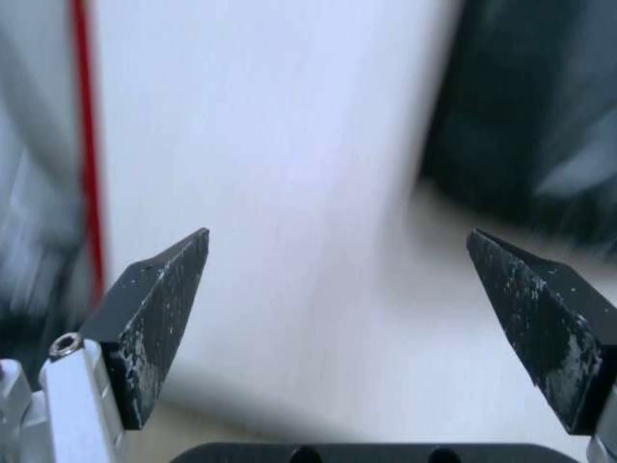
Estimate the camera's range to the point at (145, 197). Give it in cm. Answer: 49.6 cm
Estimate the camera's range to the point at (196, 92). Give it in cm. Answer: 41.3 cm
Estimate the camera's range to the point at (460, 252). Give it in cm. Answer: 41.2 cm
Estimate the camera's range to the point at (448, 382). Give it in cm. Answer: 49.4 cm
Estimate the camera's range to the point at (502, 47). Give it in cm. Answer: 28.2 cm
